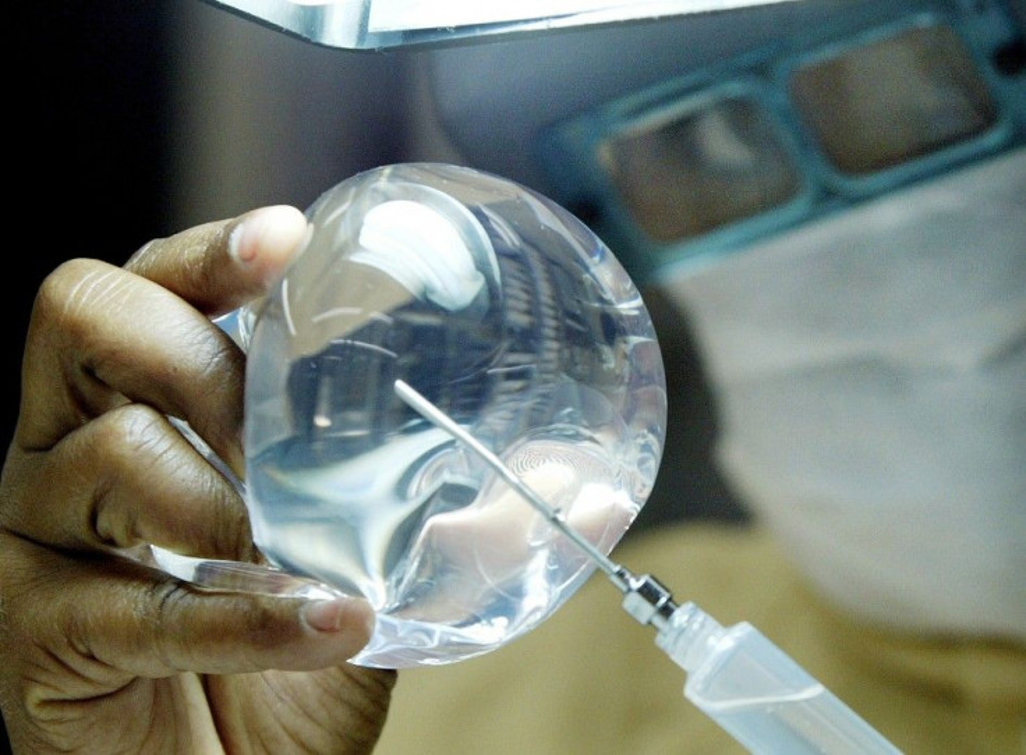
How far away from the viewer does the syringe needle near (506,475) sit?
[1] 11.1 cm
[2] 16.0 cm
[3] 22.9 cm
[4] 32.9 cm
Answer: [4]
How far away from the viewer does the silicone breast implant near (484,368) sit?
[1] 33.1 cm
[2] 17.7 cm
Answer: [1]
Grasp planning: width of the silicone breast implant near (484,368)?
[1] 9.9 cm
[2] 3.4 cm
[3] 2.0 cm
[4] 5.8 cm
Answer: [1]
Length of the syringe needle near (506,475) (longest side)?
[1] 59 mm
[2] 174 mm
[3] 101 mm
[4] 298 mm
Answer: [1]
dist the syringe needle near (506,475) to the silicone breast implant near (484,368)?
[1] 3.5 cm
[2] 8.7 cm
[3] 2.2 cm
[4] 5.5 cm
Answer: [3]
